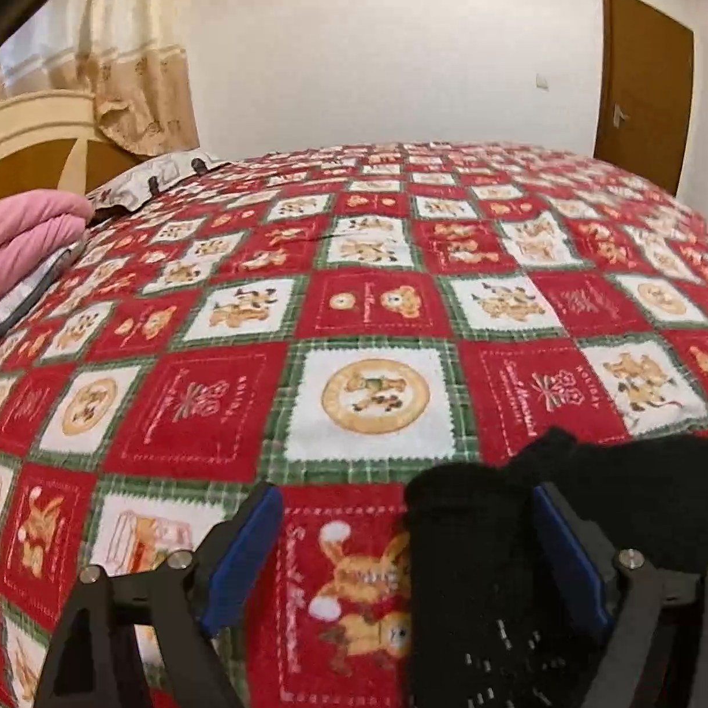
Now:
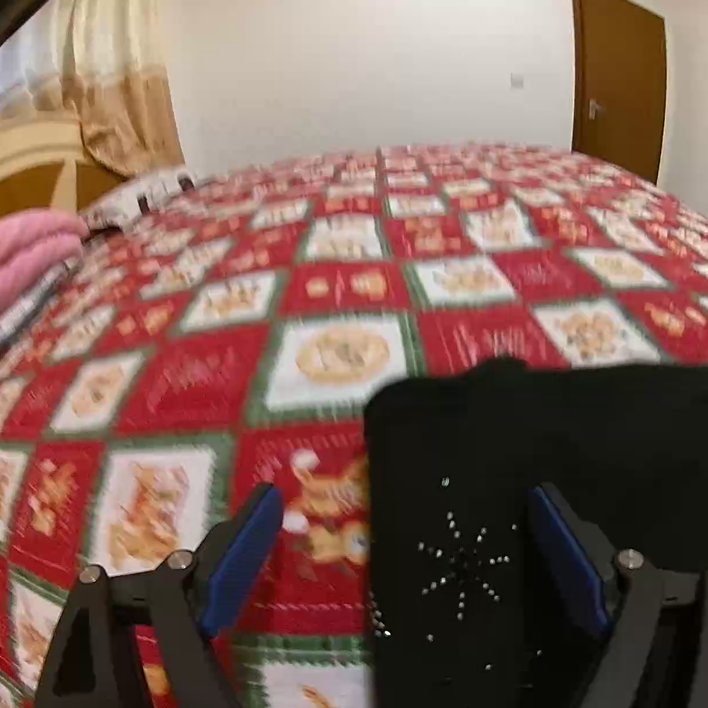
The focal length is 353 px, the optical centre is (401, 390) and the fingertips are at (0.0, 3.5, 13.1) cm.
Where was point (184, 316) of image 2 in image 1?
[187, 322]
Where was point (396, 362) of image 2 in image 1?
[438, 406]
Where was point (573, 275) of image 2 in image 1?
[618, 306]
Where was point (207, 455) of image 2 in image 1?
[214, 512]
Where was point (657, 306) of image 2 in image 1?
[701, 349]
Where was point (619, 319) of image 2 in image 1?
[667, 363]
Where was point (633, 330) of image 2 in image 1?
[681, 378]
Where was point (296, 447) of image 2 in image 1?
[323, 513]
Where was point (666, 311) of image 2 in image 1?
out of view
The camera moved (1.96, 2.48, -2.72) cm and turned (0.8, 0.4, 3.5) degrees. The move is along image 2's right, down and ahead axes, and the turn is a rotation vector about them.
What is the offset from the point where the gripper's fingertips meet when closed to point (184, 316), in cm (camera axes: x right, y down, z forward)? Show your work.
Match in image 1: (187, 322)
Lens distortion: too large to triangulate
Depth ≈ 25.0 cm
Right of the camera ≈ -18.2 cm
Down from the camera ≈ -6.2 cm
From the fingertips = (right, down, depth) - fingertips = (-18.2, -6.2, 25.0) - (0.0, 3.5, 13.1) = (-18.2, -9.7, 11.9) cm
If I closed now, would that point be between the fingertips? no
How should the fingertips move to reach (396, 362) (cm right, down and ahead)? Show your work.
Match in image 1: (438, 406)
Lens distortion: small
With the camera's turn undone = (438, 406) rotated by (-0.8, -0.4, -3.5) degrees = (437, 409)
Parallax in y = 409 - 362 = 47 px
Pixels from centre = 409 - 390 = 19 px
Depth = (focal length · move down - pixels from centre · move ahead) / parallax = (353 · 2.48 - 19 · (-2.72)) / 47 = (875.44 - (-51.68)) / 47 = 927.12 / 47 = 19.7 cm
Right of the camera = (x - centre x) · depth / focal length = (396 - 401) · 19.7 / 353 = -0.3 cm
Down from the camera = (y - centre y) · depth / focal length = (362 - 390) · 19.7 / 353 = -1.6 cm
From the fingertips = (right, down, depth) - fingertips = (-0.3, -1.6, 19.7) - (0.0, 3.5, 13.1) = (-0.3, -5.1, 6.6) cm
If I closed now, would that point be between the fingertips? no
